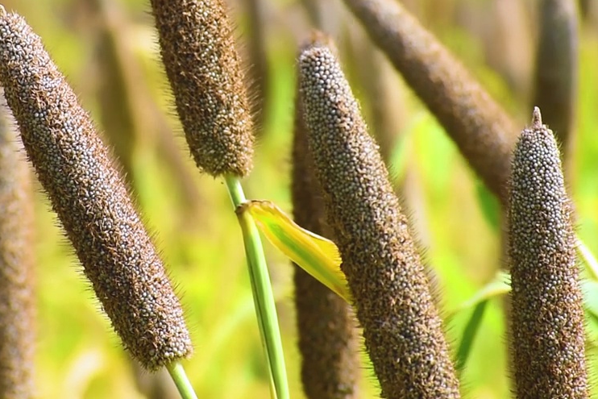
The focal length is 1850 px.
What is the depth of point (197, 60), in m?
1.025
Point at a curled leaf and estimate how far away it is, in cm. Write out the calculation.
Position in the image: (298, 244)
Endpoints: (243, 201), (350, 293)
Apparent size = √((350 - 243)² + (293 - 201)²) = 141 px
True size ≈ 8.1 cm
Distance from the camera = focal length × true size / apparent size = 1850 × 8.1 / 141 = 106.3 cm
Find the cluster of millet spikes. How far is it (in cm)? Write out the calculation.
Position in the image: (91, 197)
Endpoints: (2, 15), (168, 365)
Apparent size = √((168 - 2)² + (365 - 15)²) = 387 px
True size ≈ 20.8 cm
Distance from the camera = focal length × true size / apparent size = 1850 × 20.8 / 387 = 99.4 cm
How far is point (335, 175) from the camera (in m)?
0.984
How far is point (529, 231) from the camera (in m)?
0.979
